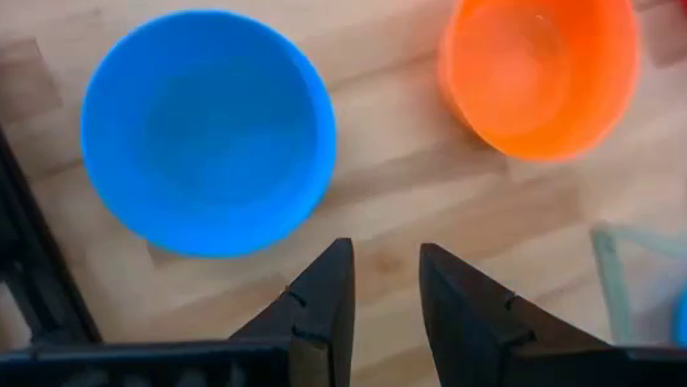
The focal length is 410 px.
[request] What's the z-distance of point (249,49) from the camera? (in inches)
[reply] 8.7in
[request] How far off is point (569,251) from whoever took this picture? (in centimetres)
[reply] 29.6cm
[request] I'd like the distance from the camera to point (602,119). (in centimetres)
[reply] 24.0cm
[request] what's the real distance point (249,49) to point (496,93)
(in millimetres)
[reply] 158mm
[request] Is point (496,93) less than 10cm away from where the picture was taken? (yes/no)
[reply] No
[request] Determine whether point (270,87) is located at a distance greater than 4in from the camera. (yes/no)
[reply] Yes
